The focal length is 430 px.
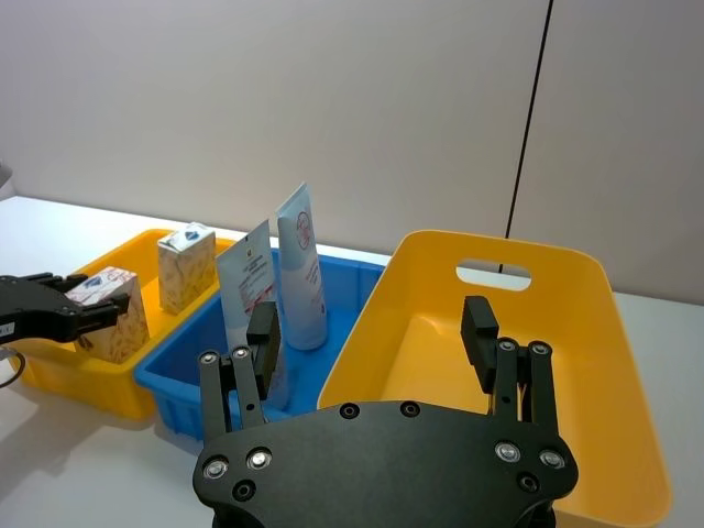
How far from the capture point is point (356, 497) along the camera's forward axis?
3.96 inches

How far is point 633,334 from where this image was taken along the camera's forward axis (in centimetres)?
47.3

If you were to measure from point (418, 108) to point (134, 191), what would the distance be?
506 millimetres

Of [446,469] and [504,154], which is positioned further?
[504,154]

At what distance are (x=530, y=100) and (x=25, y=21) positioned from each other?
71.2 cm

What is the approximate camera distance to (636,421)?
0.840ft

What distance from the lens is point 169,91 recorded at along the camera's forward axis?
1.999 ft

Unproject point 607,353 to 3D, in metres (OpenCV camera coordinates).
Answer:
(0.192, 0.069, 0.324)

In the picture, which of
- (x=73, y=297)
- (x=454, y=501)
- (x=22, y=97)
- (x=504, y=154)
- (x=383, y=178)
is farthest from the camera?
(x=22, y=97)

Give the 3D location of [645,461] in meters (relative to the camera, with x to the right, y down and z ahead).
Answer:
(0.160, 0.110, 0.235)

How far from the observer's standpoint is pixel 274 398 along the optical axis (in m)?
0.38

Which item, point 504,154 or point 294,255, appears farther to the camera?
point 504,154

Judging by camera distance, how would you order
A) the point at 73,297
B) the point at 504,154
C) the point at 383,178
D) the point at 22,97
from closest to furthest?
the point at 73,297 < the point at 504,154 < the point at 383,178 < the point at 22,97

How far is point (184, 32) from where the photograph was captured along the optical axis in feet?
1.83

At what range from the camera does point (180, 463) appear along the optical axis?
1.140 feet

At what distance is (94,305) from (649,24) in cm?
55.5

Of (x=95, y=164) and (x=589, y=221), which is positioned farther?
(x=95, y=164)

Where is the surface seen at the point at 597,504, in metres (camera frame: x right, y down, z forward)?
(0.157, 0.157, 0.276)

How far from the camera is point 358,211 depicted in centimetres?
61.0

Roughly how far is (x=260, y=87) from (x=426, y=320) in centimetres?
36.5

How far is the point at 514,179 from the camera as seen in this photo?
0.51m

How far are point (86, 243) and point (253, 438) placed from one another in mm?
679

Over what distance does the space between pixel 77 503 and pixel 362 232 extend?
43.8 cm
